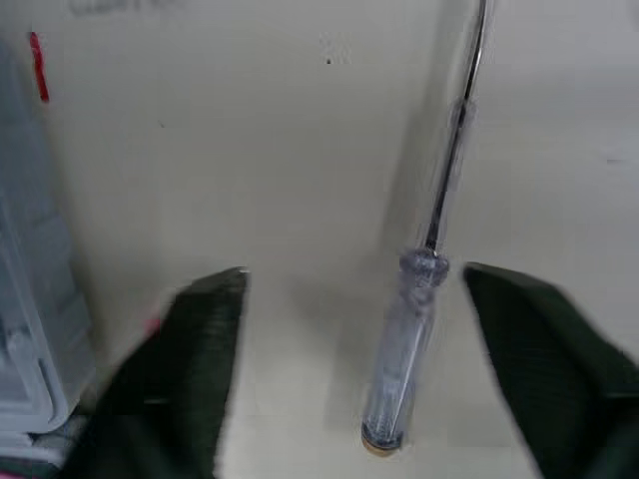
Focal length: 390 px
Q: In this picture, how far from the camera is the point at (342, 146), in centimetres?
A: 9.8 centimetres
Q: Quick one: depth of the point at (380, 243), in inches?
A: 4.2 inches
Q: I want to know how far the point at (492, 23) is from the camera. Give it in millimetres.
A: 84 millimetres
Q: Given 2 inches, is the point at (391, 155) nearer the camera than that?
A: no
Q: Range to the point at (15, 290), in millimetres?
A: 103 millimetres
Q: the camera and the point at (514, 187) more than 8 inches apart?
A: no
